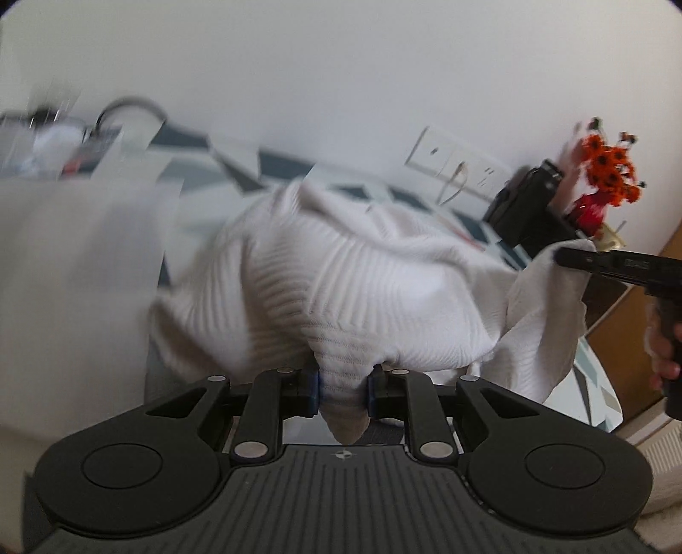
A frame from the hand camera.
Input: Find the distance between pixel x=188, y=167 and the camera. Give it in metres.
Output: The camera is separated from pixel x=188, y=167 by 0.396m.
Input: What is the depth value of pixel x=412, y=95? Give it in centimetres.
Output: Along the camera's viewing axis, pixel x=412, y=95 is 52.8cm out.
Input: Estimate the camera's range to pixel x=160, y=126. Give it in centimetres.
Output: Pixel x=160, y=126 sits 43.7cm from the camera.
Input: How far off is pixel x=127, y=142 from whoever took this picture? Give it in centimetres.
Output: Seen from the camera, pixel x=127, y=142 lies at a depth of 38.1cm.
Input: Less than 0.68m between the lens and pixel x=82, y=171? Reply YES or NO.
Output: YES
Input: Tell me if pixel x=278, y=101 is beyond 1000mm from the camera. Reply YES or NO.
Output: NO
